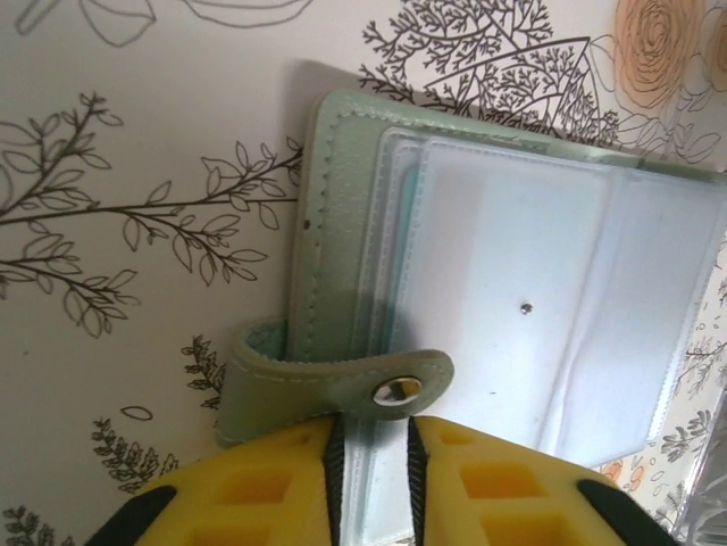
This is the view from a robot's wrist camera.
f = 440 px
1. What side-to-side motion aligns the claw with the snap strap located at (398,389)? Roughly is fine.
Probably 4 mm right.
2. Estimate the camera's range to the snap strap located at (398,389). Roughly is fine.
Close to 86 mm.
